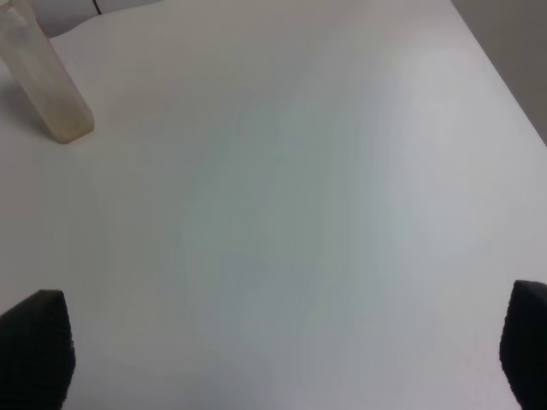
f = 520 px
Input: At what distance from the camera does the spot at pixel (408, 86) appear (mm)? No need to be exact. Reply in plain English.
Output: Approximately 535 millimetres.
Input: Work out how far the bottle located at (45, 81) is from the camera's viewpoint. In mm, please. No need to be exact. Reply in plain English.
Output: 486 millimetres, roughly.
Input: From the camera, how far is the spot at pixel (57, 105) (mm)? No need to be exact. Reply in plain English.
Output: It's 503 millimetres away.
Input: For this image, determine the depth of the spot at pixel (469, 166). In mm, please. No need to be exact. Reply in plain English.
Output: Close to 460 millimetres.
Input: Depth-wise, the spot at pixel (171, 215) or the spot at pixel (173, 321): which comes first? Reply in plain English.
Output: The spot at pixel (173, 321) is the nearer one.
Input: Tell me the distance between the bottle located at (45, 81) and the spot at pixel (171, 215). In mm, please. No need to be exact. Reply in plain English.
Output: approx 175 millimetres
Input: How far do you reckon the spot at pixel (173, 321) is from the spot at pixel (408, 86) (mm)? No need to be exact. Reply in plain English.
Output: Roughly 330 millimetres.
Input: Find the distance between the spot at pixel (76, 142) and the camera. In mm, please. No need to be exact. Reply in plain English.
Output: About 529 millimetres.
